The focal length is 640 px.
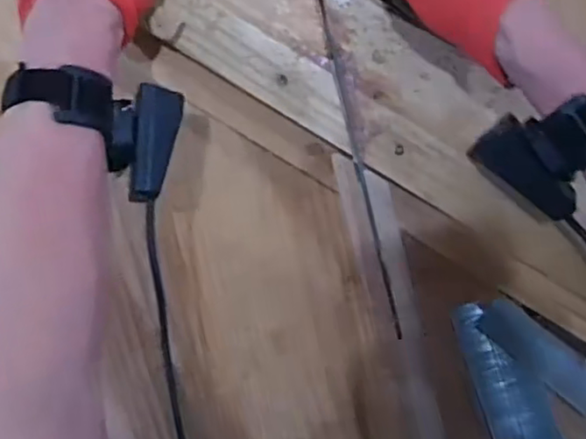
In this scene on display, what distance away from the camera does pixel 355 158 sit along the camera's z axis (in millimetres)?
434

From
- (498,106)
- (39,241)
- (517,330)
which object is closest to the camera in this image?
(39,241)

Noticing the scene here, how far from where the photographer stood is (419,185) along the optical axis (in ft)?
1.418

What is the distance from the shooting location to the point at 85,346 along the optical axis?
30.6 centimetres

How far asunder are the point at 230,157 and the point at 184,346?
15.5 centimetres

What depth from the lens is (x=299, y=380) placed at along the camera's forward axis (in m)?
0.508

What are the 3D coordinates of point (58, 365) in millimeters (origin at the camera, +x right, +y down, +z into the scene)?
(-105, 65, 292)

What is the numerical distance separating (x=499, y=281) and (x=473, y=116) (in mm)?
123

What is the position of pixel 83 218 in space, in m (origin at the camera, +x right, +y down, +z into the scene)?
(-0.108, -0.001, 0.333)

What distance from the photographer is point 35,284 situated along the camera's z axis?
0.306 meters

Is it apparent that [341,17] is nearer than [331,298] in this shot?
Yes

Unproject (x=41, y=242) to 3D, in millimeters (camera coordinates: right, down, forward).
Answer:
(-122, 11, 316)

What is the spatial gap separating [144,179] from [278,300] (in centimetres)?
16.5

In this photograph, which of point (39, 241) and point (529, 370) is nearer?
point (39, 241)

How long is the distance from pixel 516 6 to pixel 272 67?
0.539 feet

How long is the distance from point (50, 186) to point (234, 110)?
173 mm

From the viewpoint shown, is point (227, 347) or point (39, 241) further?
point (227, 347)

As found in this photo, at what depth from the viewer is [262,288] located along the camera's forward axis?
0.502 meters

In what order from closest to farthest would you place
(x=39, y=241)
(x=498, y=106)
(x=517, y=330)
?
(x=39, y=241) → (x=498, y=106) → (x=517, y=330)

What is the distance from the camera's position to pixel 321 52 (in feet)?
1.434

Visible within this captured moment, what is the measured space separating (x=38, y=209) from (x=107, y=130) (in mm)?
70

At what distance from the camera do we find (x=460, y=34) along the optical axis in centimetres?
36.0

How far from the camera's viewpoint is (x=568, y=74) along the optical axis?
335 millimetres
